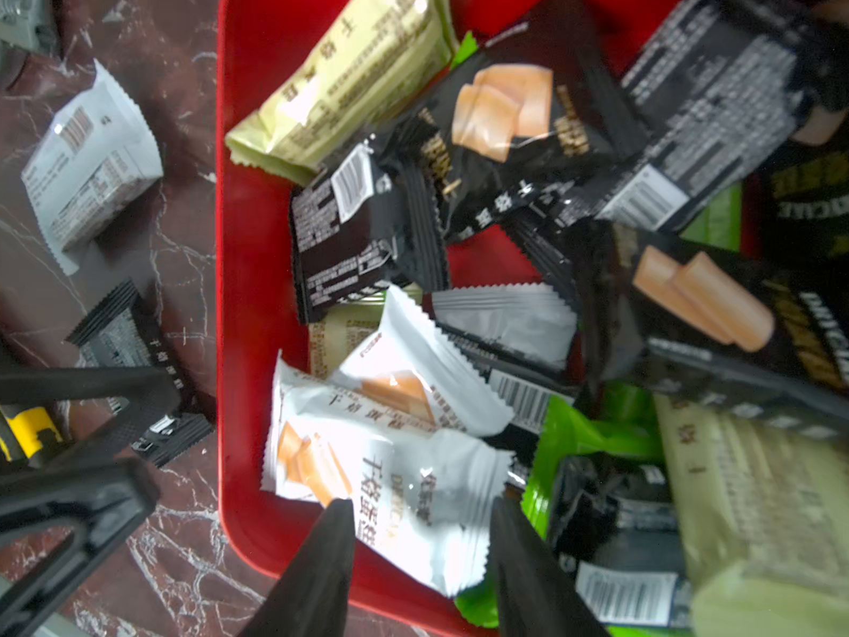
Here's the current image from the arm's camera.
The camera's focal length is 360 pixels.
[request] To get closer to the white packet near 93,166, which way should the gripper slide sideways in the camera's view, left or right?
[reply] left
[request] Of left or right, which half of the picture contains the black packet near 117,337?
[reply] left
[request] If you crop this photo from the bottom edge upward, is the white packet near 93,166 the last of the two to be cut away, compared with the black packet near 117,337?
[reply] yes
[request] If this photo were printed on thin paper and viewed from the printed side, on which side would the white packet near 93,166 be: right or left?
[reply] left
